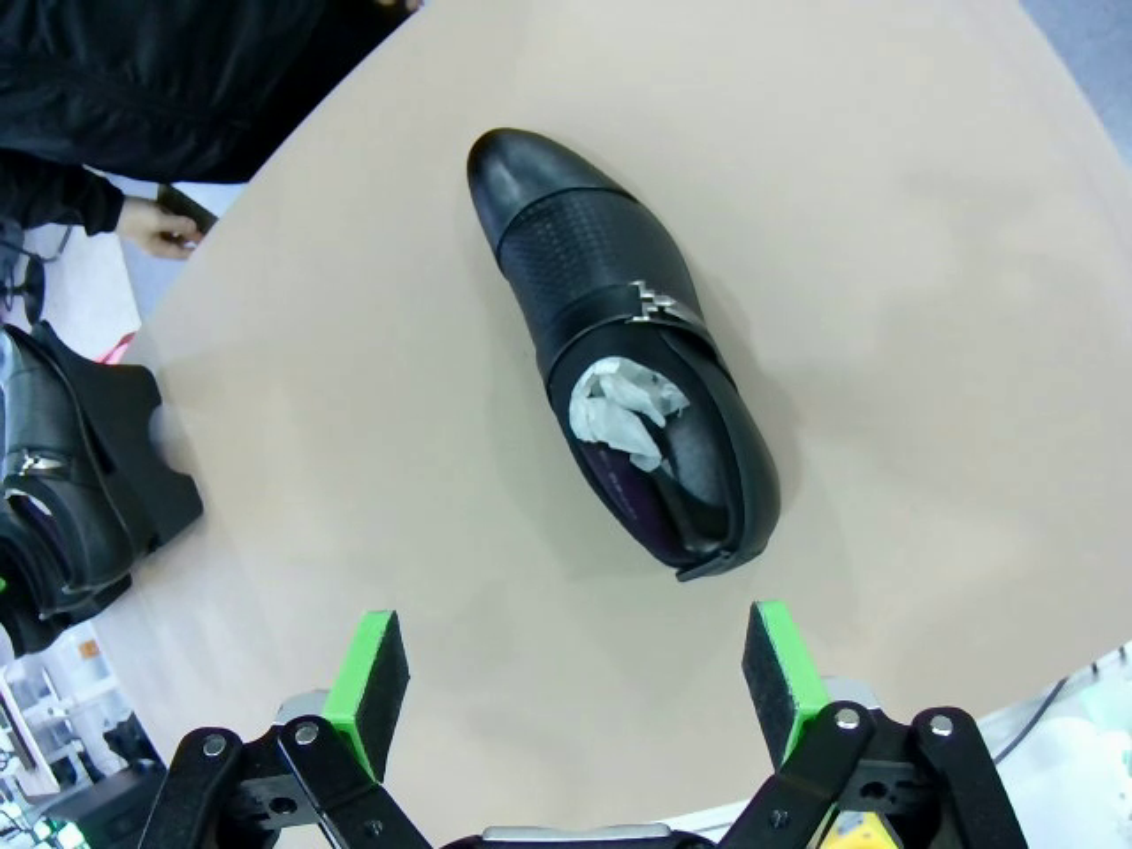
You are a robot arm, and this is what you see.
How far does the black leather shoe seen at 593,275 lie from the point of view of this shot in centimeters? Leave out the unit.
29.7
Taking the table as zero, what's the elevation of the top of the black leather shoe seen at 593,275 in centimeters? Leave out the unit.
9.2
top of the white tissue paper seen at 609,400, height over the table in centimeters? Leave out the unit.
9.3
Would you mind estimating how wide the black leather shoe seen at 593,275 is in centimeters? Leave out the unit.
7.9
